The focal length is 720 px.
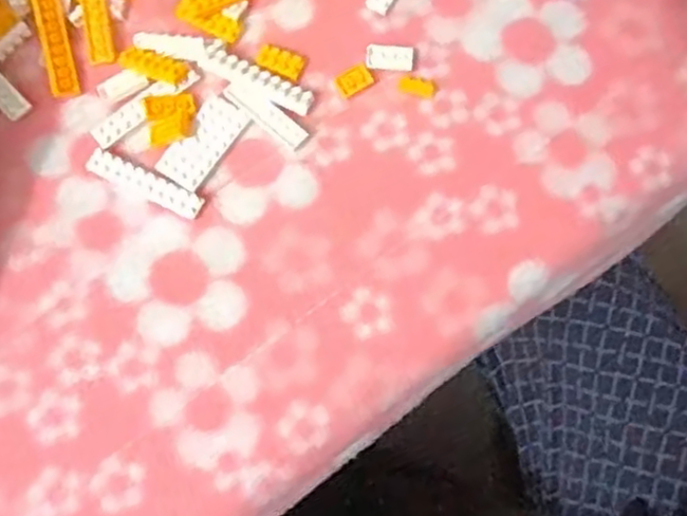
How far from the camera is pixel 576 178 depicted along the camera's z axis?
0.799 ft

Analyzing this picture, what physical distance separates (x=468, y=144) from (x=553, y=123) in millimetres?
31

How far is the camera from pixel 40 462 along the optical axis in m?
0.237

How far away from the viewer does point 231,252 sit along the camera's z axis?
244 mm

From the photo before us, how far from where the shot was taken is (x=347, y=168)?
0.808 ft

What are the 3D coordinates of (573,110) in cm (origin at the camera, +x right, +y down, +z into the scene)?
(8.2, -5.2, 24.7)

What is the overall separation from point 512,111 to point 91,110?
14.5 cm

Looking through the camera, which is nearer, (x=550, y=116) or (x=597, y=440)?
(x=550, y=116)

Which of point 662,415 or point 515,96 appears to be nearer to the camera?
point 515,96

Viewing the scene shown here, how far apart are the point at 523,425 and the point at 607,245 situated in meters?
0.281

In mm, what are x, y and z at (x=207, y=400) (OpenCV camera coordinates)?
(-42, 44, 237)

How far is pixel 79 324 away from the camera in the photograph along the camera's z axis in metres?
0.245

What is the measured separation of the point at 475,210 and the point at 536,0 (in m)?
0.083

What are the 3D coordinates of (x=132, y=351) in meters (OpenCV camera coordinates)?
(-0.066, 0.029, 0.242)

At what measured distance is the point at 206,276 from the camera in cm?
24.3

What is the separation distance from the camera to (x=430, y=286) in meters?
0.240

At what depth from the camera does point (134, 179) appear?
0.244 metres

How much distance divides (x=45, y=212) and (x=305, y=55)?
0.337ft

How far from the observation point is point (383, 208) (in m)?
0.244

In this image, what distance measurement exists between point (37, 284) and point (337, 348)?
101 millimetres
